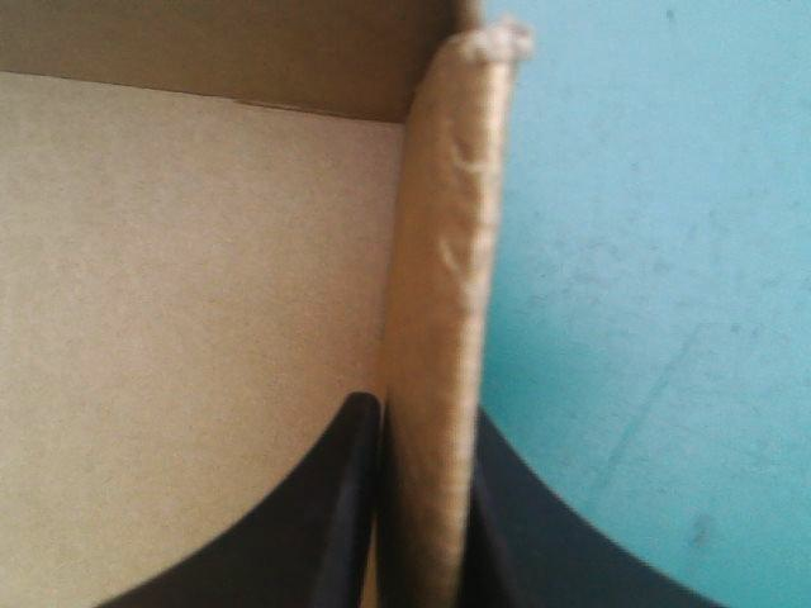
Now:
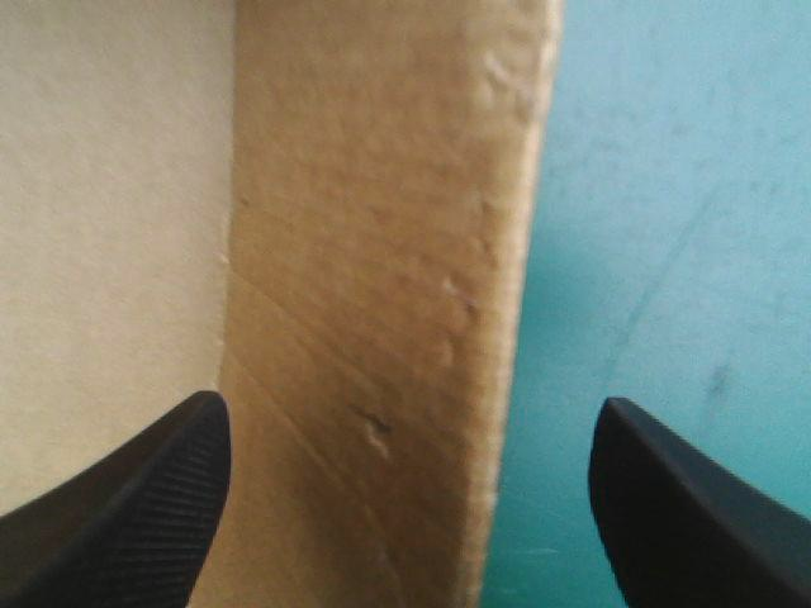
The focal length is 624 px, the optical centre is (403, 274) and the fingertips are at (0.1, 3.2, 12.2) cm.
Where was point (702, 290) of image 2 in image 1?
[683, 432]
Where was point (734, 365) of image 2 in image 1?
[715, 513]
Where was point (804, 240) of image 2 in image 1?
[785, 387]
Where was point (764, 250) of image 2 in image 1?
[745, 394]
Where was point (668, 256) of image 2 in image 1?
[649, 395]
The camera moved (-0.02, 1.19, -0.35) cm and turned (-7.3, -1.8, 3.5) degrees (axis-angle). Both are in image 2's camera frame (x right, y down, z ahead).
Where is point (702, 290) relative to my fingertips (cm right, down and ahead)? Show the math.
In image 1: (683, 432)
Lens distortion: small
With the camera's turn undone = (683, 432) rotated by (7.3, 1.8, -3.5) degrees = (707, 334)
Shift in y = 334 - 290 = 44 px
Pixels from centre = 334 - 274 = 60 px
Depth = (focal length · move down - pixels from centre · move ahead) / shift = (624 · 1.19 - 60 · (-0.35)) / 44 = (742.56 - (-21)) / 44 = 763.56 / 44 = 17.4 cm
Right of the camera = (x - centre x) · depth / focal length = (702 - 403) · 17.4 / 624 = 8.3 cm
Down from the camera = (y - centre y) · depth / focal length = (290 - 274) · 17.4 / 624 = 0.4 cm
Offset = (right, down, depth) - fingertips = (8.3, 0.4, 17.4) - (0.1, 3.2, 12.2) = (8.2, -2.8, 5.2) cm
If I closed now, would that point be between the fingertips? no
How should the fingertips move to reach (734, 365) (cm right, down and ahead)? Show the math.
In image 1: (715, 513)
Lens distortion: small
With the camera's turn undone = (715, 513) rotated by (7.3, 1.8, -3.5) degrees = (739, 409)
Shift in y = 409 - 365 = 44 px
Pixels from centre = 409 - 274 = 135 px
Depth = (focal length · move down - pixels from centre · move ahead) / shift = (624 · 1.19 - 135 · (-0.35)) / 44 = (742.56 - (-47.25)) / 44 = 789.81 / 44 = 18.0 cm
Right of the camera ≈ 9.4 cm
Down from the camera ≈ 2.6 cm
Offset = (right, down, depth) - fingertips = (9.4, 2.6, 18.0) - (0.1, 3.2, 12.2) = (9.3, -0.6, 5.8) cm
If I closed now, would that point be between the fingertips? no
